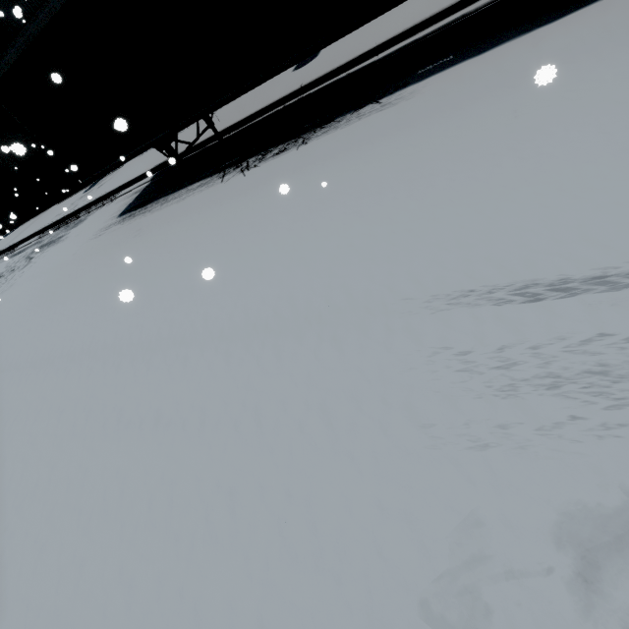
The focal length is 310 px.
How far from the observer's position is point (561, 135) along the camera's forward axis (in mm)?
3119

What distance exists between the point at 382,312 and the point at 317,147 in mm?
4567

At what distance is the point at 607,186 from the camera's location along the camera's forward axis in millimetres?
2492

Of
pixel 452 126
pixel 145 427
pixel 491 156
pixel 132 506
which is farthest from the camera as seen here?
pixel 452 126

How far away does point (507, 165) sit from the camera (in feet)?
10.5

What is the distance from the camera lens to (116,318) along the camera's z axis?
523cm

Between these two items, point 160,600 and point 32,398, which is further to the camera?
point 32,398

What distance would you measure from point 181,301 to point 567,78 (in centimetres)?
562

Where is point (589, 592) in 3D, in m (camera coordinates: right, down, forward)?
(1.13, 1.15, 1.30)

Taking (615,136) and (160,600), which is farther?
(615,136)

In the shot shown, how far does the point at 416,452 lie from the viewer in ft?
6.30

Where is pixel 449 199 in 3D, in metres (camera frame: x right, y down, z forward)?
(1.41, -1.21, 3.28)

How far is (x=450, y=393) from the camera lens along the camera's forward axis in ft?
6.72

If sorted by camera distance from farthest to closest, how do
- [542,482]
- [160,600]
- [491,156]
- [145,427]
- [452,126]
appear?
1. [452,126]
2. [491,156]
3. [145,427]
4. [160,600]
5. [542,482]

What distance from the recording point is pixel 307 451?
2246 mm

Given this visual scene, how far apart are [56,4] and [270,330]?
810cm

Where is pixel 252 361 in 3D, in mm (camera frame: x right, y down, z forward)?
(-614, 459, 3092)

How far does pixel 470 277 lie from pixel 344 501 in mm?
1912

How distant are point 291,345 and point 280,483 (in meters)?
1.18

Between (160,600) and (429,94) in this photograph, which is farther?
(429,94)

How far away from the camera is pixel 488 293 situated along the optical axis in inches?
93.8

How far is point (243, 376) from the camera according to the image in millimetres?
3012

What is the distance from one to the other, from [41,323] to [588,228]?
9.27 m
